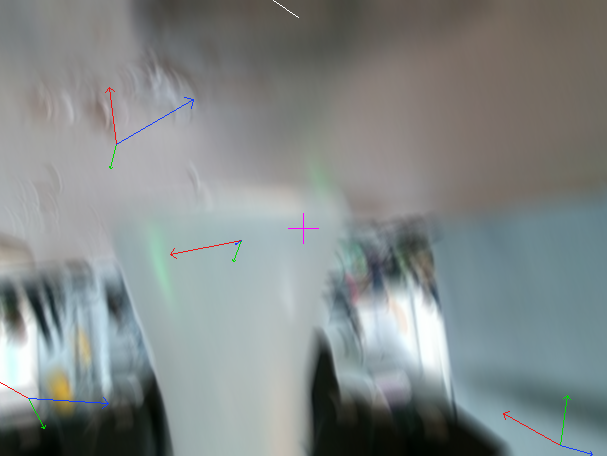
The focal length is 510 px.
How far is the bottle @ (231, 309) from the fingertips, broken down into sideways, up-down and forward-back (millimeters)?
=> 1 mm to the left, 32 mm up and 36 mm back to reach the bottle @ (231, 309).
